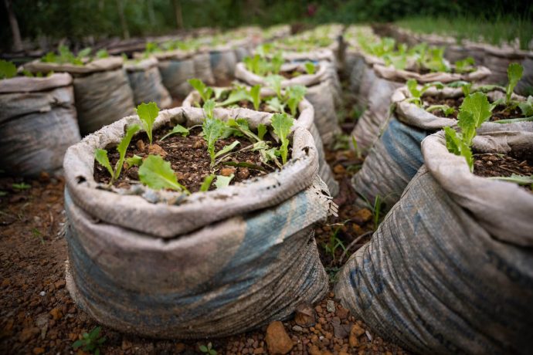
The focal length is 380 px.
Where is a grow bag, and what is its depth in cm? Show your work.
Pixel: (194, 244)
Opposite edges: (69, 248), (312, 237)
Size in the image = √((312 - 69)² + (248 - 237)²) = 243 px
True size ≈ 29.8 cm
Distance from the camera = focal length · true size / size in the image = 380 · 29.8 / 243 = 46.6 cm
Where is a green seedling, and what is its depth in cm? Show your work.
Pixel: (121, 152)
Opposite edges: (109, 183), (135, 124)
Size in the image = √((135 - 109)² + (183 - 124)²) = 64 px
True size ≈ 9.1 cm
Distance from the camera = focal length · true size / size in the image = 380 · 9.1 / 64 = 54.0 cm
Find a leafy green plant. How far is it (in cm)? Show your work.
Pixel: (468, 126)
Opposite edges: (456, 154), (480, 92)
Size in the image = √((480 - 456)² + (154 - 92)²) = 66 px
True size ≈ 10.0 cm
Distance from the camera = focal length · true size / size in the image = 380 · 10.0 / 66 = 57.6 cm
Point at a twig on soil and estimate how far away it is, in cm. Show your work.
Pixel: (354, 244)
Opposite edges: (338, 259), (373, 231)
Size in the image = √((373 - 338)² + (259 - 231)²) = 45 px
True size ≈ 8.2 cm
Distance from the camera = focal length · true size / size in the image = 380 · 8.2 / 45 = 69.2 cm
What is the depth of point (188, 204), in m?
0.430
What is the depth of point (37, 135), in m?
0.915
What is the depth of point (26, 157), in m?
0.923
